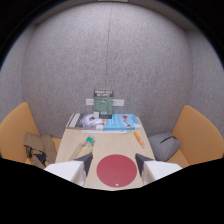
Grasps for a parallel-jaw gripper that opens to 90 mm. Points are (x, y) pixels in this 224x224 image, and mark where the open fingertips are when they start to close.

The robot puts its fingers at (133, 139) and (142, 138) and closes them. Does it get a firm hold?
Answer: Yes

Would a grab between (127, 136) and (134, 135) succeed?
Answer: No

